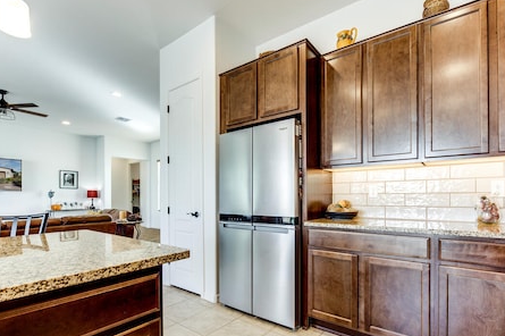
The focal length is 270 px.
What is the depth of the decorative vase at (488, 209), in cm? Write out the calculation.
Endpoints: (486, 195), (486, 224)
Real size ≈ 20.6 cm
Size in the image = 224 - 195 = 29 px
Depth = focal length × real size / size in the image = 270 × 20.6 / 29 = 191.8 cm
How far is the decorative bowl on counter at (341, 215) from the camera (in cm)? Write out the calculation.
Endpoints: (325, 215), (357, 214)
Real size ≈ 29.2 cm
Size in the image = √((357 - 325)² + (215 - 214)²) = 32 px
Depth = focal length × real size / size in the image = 270 × 29.2 / 32 = 246.4 cm
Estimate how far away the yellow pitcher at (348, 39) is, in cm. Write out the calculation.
Endpoints: (336, 41), (357, 34)
Real size ≈ 20.2 cm
Size in the image = √((357 - 336)² + (41 - 34)²) = 22 px
Depth = focal length × real size / size in the image = 270 × 20.2 / 22 = 247.9 cm
